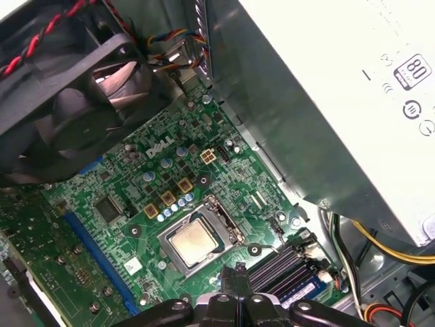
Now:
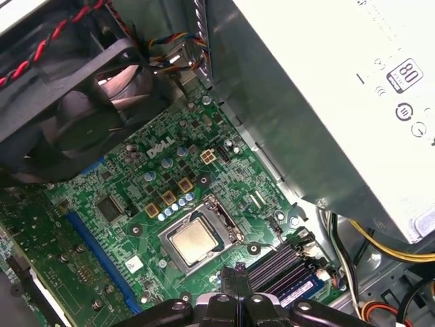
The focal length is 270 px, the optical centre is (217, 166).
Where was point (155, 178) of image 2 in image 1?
[154, 178]
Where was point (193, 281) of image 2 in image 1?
[193, 283]
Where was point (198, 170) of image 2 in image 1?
[198, 170]
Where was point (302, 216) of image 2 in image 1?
[303, 217]
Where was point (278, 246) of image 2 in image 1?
[279, 248]
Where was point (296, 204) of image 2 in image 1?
[297, 204]
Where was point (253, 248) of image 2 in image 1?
[253, 250]
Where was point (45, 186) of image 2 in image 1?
[43, 186]
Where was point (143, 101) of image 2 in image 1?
[141, 99]
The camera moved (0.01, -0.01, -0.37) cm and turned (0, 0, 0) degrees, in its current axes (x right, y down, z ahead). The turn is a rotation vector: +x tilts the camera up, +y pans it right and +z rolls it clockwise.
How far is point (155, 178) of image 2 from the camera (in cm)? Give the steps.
In image 1: (154, 178)
Lens distortion: small
With the camera's turn undone = (154, 178) rotated by (0, 0, 0) degrees = (154, 178)
Shift in x = 154 − 155 = -1 px, too small to triangulate
Depth ≈ 24.0 cm
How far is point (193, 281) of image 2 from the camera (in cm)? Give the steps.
In image 1: (193, 283)
Lens distortion: small
With the camera's turn undone = (193, 283) rotated by (0, 0, 0) degrees = (193, 283)
Shift in y = 283 − 281 = 2 px, too small to triangulate
Depth ≈ 24.0 cm
